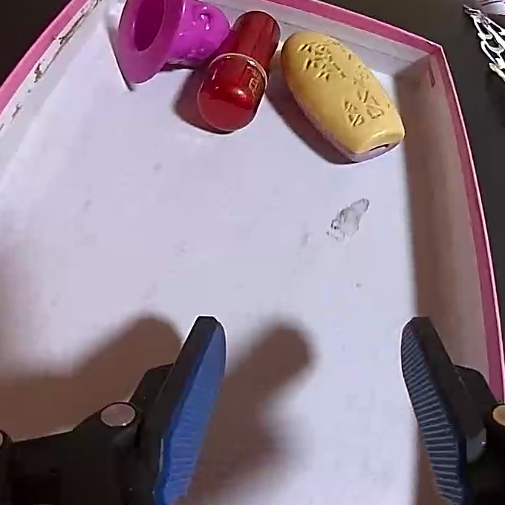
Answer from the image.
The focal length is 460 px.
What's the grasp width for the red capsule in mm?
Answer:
approx. 26mm
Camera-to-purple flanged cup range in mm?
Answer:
approx. 168mm
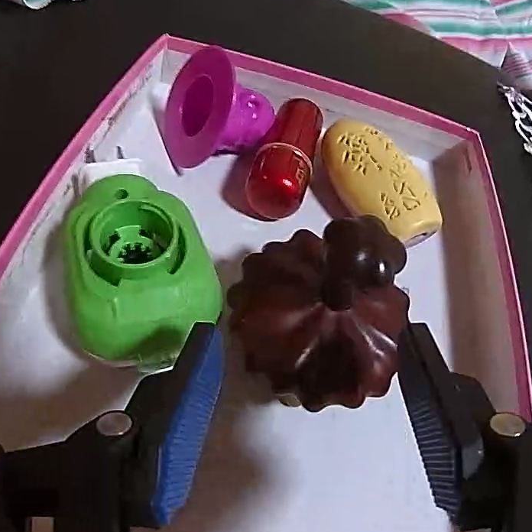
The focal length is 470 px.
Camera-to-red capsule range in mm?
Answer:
approx. 194mm
